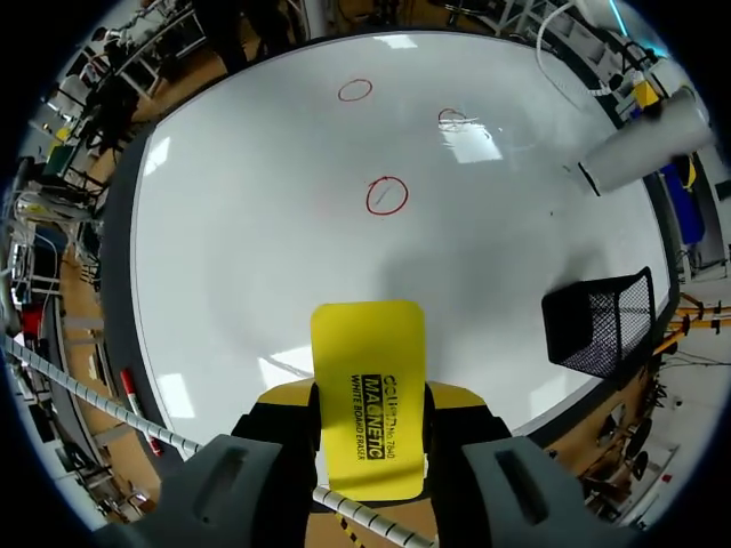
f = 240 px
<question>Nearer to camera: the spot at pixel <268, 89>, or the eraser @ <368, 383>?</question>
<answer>The eraser @ <368, 383> is closer.</answer>
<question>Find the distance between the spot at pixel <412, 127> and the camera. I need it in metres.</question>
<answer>About 0.212 m.</answer>
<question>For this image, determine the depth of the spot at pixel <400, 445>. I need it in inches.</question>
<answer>I'd estimate 3.3 in.</answer>
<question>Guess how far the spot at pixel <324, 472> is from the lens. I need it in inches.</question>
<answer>Roughly 7.2 in from the viewpoint.</answer>
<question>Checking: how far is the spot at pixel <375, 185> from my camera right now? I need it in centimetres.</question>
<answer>Estimated at 20.6 cm.</answer>
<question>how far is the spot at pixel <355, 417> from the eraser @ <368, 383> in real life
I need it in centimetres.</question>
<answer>Roughly 1.6 cm.</answer>
